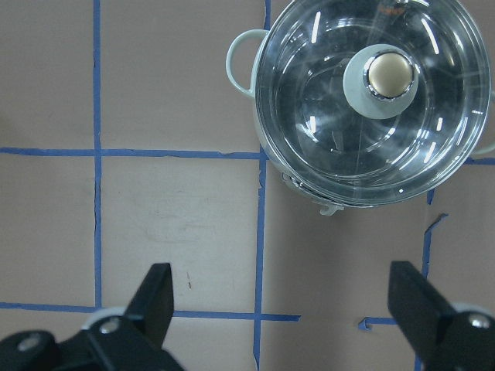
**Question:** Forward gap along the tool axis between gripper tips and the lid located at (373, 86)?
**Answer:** about 17.5 centimeters

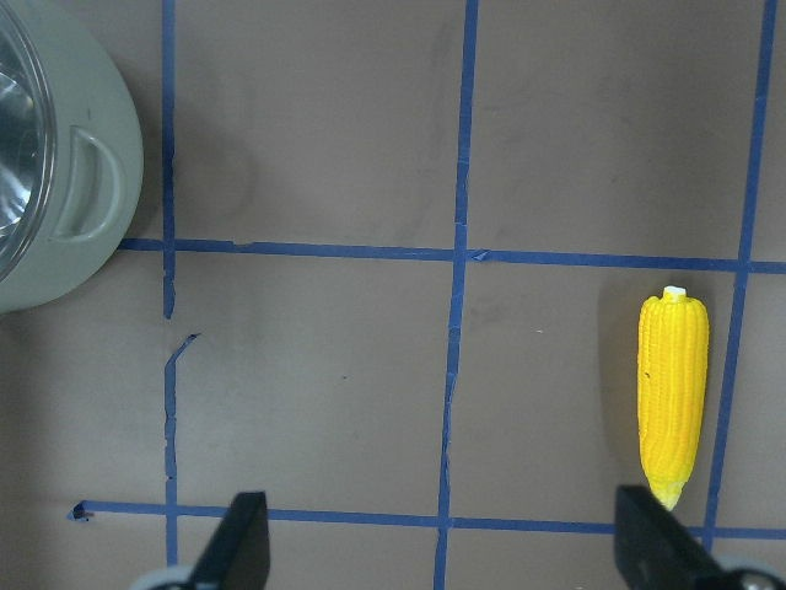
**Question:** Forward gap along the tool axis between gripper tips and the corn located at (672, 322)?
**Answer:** about 27.9 centimeters

